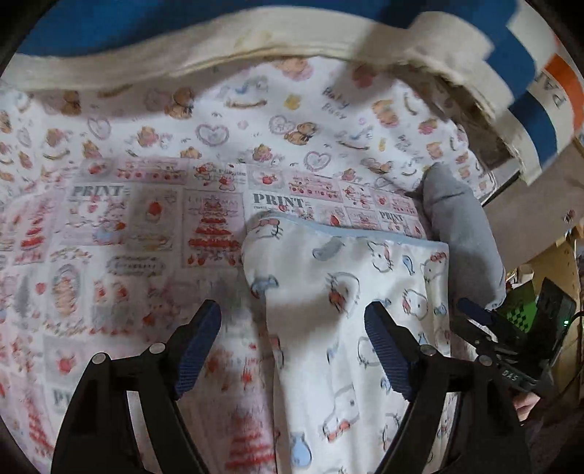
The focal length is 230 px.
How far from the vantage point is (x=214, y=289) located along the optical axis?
5.81 inches

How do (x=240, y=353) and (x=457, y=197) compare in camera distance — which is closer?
(x=240, y=353)

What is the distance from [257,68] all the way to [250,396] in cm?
24.7

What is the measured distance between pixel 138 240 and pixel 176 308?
0.191 feet

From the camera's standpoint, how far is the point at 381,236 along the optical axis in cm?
22.5

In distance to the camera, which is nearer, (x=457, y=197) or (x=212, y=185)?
(x=212, y=185)

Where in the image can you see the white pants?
(350, 292)

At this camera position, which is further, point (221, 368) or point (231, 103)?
point (231, 103)

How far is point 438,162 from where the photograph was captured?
0.296 m

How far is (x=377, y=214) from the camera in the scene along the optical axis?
27.9 cm

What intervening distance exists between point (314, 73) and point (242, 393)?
10.00 inches

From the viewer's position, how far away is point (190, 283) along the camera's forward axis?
0.466ft

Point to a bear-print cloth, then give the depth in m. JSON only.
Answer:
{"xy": [256, 109], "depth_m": 0.189}

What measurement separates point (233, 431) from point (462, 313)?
12.09 inches

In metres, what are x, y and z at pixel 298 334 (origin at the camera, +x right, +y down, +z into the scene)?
(0.005, 0.052, 0.121)

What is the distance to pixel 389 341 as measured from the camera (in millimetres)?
81

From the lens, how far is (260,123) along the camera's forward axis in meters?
0.205

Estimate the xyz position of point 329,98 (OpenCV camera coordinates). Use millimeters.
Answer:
(38, -139, 181)

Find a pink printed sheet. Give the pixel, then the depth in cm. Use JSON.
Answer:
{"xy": [120, 233], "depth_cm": 13.2}

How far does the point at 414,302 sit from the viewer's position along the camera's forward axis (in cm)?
21.9
